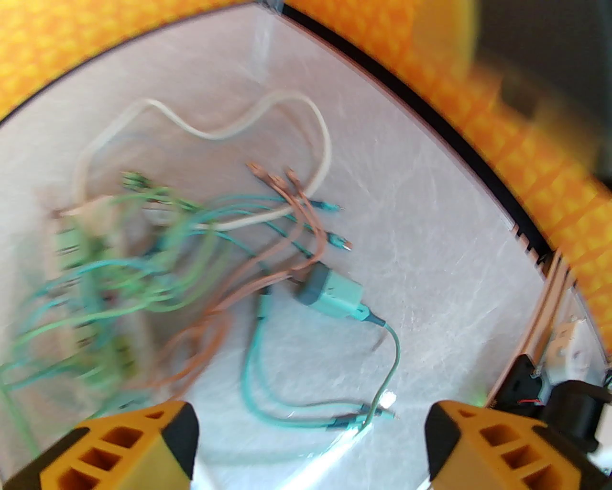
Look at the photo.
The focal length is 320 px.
What's the distance from my viewpoint to point <182, 436>, in cm? Don't use digits. -> Eight centimetres.
If you measured straight from point <233, 153> to point <492, 242> with a ruler, what would you get, in cm? Don't use digits. -> Thirty-three centimetres.
Which lies at the greater depth: point <87, 94> or point <360, 45>? -> Point <360, 45>.
what depth is point <501, 415> at
[cm] Don't use digits. -> Seven centimetres.
Hey, which is nearer the camera, point <231, 312> or point <492, 242>? -> Point <231, 312>.
From where this photo was taken, how far away is point <233, 153>, in cm? Don't use digits. -> Thirty-two centimetres.
